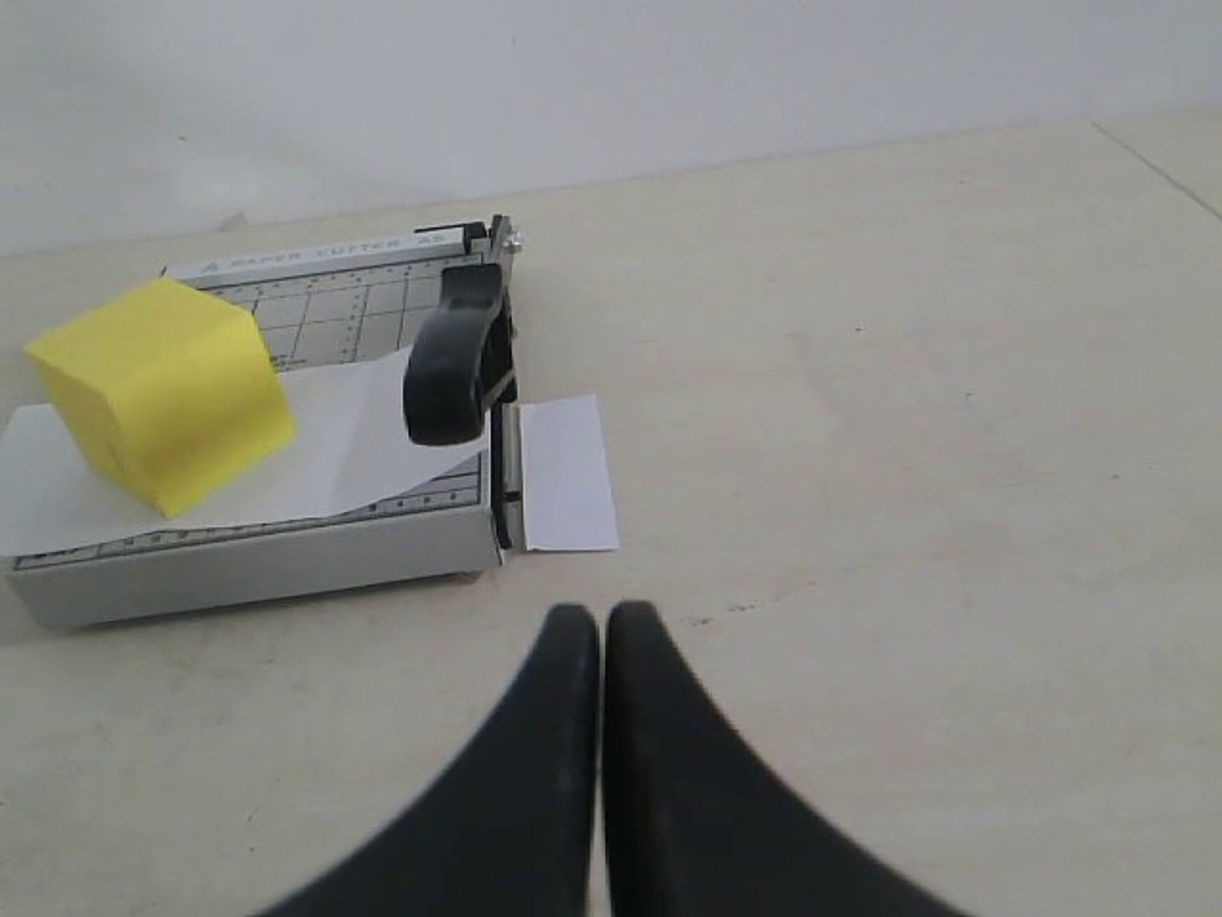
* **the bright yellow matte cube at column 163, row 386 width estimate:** 8.1 cm
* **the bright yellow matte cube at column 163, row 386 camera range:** 34.0 cm
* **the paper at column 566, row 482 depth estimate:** 40.8 cm
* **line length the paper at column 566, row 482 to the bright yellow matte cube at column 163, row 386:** 16.2 cm
